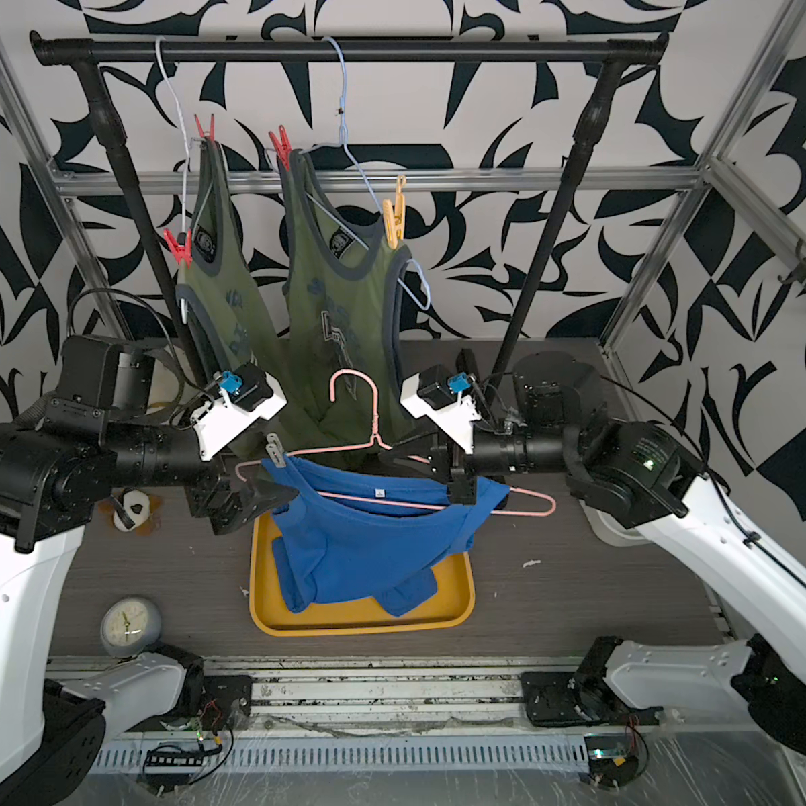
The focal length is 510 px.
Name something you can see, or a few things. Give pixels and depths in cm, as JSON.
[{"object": "blue wire hanger", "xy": [414, 279], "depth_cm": 115.8}, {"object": "small round clock", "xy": [129, 627], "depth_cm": 78.7}]
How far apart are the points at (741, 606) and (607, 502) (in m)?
0.14
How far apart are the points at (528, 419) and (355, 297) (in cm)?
33.1
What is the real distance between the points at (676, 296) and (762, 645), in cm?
74.7
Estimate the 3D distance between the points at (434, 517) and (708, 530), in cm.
28.8
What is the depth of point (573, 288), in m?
1.17
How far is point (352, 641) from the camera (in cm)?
81.4
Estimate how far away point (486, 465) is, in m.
0.51
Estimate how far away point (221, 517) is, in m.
0.47
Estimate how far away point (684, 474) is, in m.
0.43
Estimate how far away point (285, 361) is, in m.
0.97
